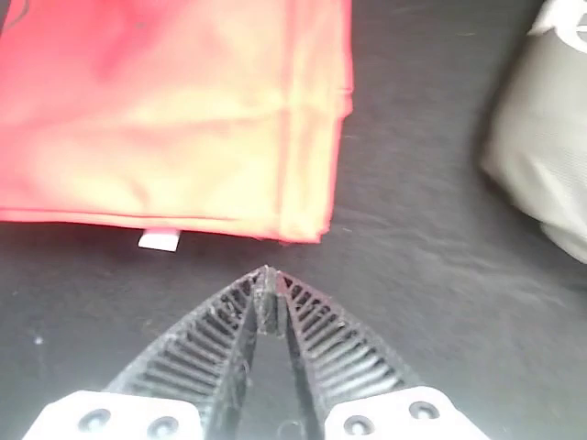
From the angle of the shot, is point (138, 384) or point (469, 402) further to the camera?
point (469, 402)

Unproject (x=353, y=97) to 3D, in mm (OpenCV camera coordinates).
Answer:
(36, -65, 232)

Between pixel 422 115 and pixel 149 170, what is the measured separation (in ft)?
0.487

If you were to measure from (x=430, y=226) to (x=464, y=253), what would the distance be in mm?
22

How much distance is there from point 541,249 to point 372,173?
97 mm

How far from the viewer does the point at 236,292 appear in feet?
0.373

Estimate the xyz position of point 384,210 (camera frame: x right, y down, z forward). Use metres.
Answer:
(0.052, -0.002, 0.224)

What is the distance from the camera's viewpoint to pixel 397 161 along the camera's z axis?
0.227 meters

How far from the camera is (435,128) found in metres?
0.230

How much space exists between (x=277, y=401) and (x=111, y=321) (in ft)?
0.301

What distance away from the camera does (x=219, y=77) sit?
21.3 cm

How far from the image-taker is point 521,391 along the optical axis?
0.692ft

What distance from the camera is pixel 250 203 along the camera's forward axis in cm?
19.9

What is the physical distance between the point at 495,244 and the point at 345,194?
83mm

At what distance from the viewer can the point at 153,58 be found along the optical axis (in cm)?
21.5

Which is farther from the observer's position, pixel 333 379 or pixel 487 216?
pixel 487 216

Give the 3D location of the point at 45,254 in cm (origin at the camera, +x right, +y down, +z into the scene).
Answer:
(-12.4, 2.1, 21.3)

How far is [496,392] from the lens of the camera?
0.211 metres

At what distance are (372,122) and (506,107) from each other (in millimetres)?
71

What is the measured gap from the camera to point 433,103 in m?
0.233
